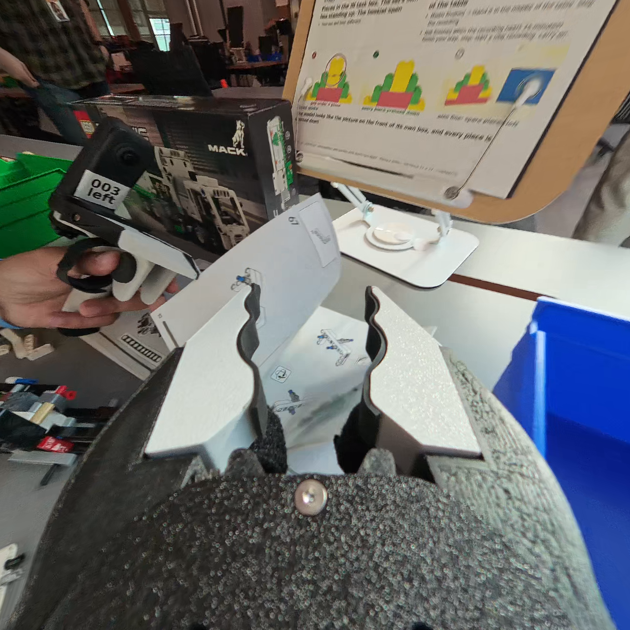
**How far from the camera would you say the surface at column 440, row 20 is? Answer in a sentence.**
The image puts the surface at column 440, row 20 at a depth of 241 millimetres.

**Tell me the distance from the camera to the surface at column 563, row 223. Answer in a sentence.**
Looking through the camera, the surface at column 563, row 223 is about 1824 millimetres away.

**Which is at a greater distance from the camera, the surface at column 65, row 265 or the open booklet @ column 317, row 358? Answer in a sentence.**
Between the surface at column 65, row 265 and the open booklet @ column 317, row 358, the one lying at greater depth is the open booklet @ column 317, row 358.

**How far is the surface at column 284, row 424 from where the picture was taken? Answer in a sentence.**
The image puts the surface at column 284, row 424 at a depth of 232 millimetres.

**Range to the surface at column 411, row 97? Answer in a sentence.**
From the viewpoint of this photo, the surface at column 411, row 97 is 264 millimetres away.

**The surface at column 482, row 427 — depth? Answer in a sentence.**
The surface at column 482, row 427 sits 66 millimetres from the camera.

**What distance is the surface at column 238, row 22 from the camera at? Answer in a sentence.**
From where the picture was taken, the surface at column 238, row 22 is about 3718 millimetres away.

